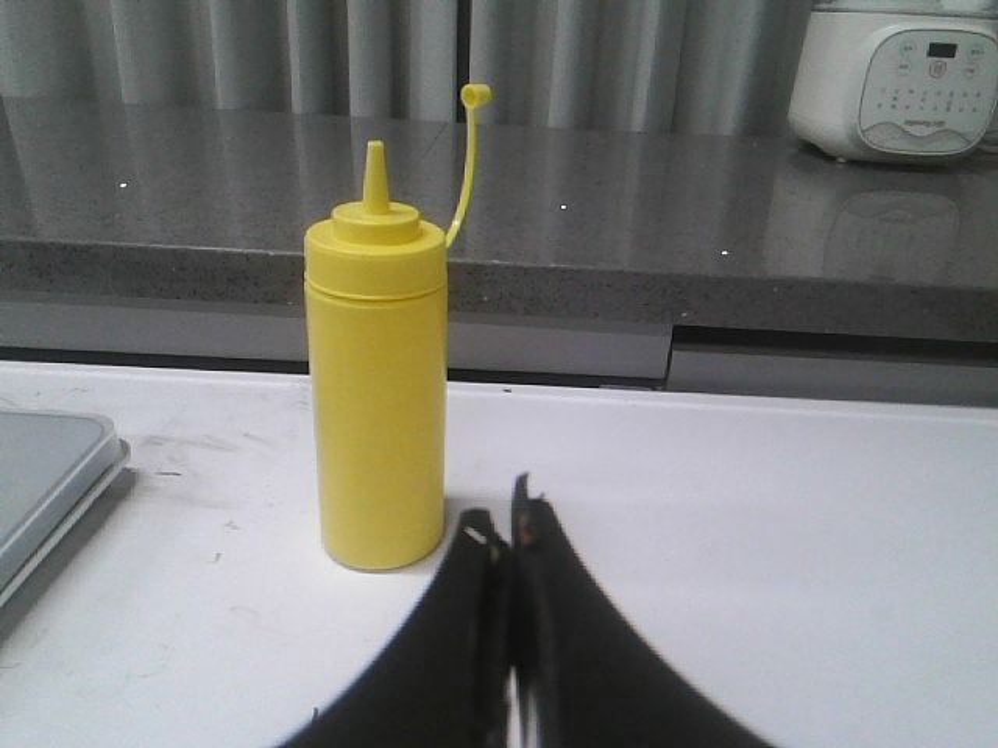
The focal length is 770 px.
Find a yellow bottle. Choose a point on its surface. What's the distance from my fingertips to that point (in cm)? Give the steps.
Where the fingertips would meet: at (514, 566), depth ≈ 11.7 cm
Yellow bottle: at (376, 257), depth ≈ 30.8 cm
Forward = object depth - fingertip depth = 30.8 - 11.7 = 19.1 cm
Right of the fingertips ≈ -5.0 cm
Down from the fingertips ≈ -7.1 cm
Straight-line distance = √(forward² + right² + down²) = √(19.1² + (-5.0)² + (-7.1)²) = 21.0 cm
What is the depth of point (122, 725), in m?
0.294
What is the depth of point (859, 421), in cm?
53.3
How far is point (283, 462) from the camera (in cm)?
46.1
